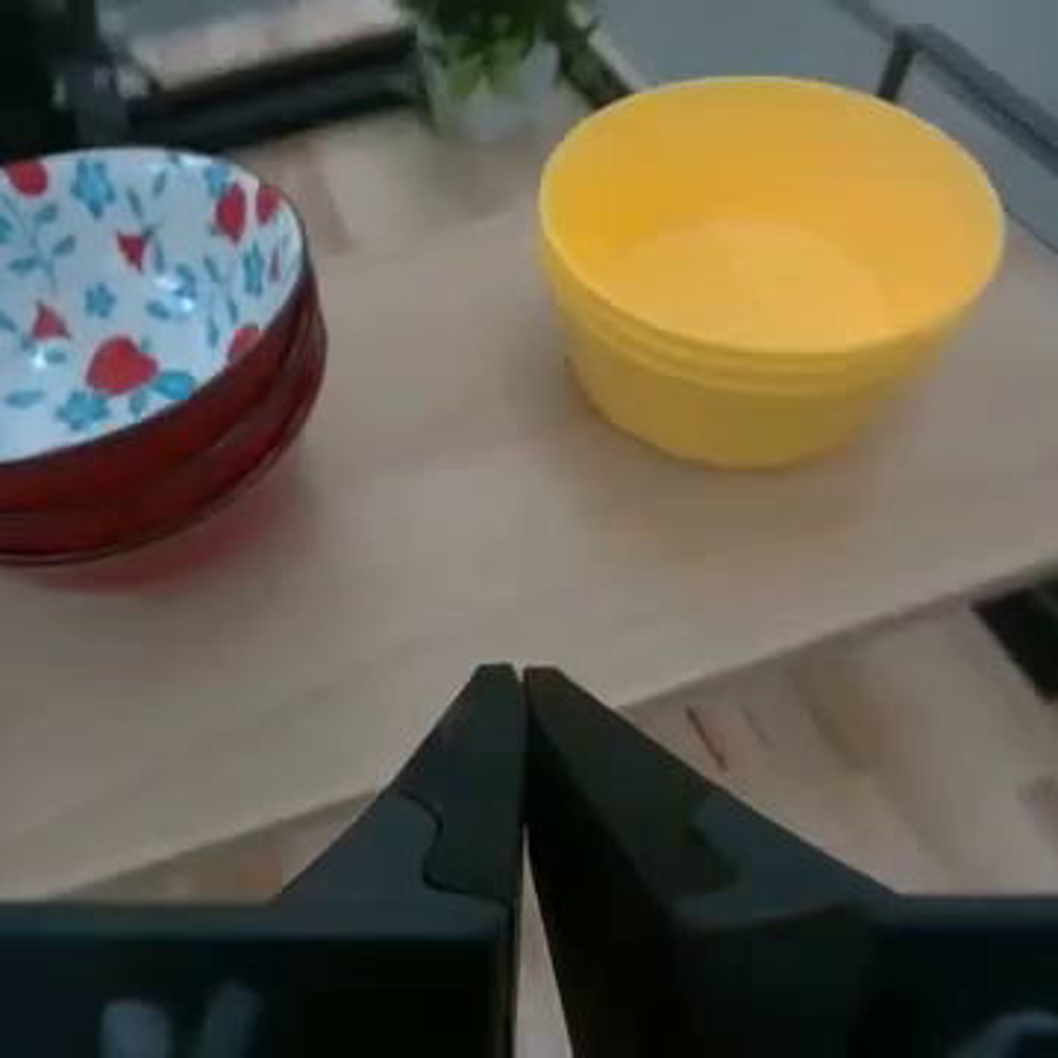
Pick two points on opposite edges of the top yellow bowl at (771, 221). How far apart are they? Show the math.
Real size ~ 12.1 cm
Opposite edges: (542, 223), (1003, 223)
Size in the image = 1003 - 542 = 461 px
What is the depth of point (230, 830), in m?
0.23
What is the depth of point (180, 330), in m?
0.27
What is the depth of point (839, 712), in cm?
38.5
